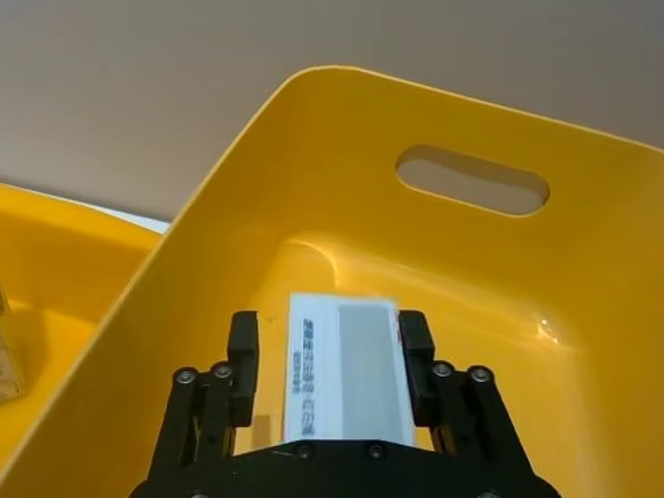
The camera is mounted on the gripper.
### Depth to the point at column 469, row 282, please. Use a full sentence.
The camera is separated from the point at column 469, row 282 by 0.306m.

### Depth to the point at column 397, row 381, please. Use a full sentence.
The camera is separated from the point at column 397, row 381 by 0.151m.

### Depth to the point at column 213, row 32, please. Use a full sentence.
The camera is separated from the point at column 213, row 32 by 0.241m.

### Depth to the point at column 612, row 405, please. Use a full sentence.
The camera is separated from the point at column 612, row 405 by 0.263m.

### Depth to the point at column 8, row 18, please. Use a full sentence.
The camera is separated from the point at column 8, row 18 by 0.253m.

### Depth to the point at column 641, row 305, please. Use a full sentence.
The camera is separated from the point at column 641, row 305 by 0.261m.

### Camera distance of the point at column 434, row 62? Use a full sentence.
Along the camera's viewing axis, the point at column 434, row 62 is 0.235m out.

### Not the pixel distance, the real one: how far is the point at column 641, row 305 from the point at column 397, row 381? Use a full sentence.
distance from the point at column 641, row 305 to the point at column 397, row 381 is roughly 0.171m

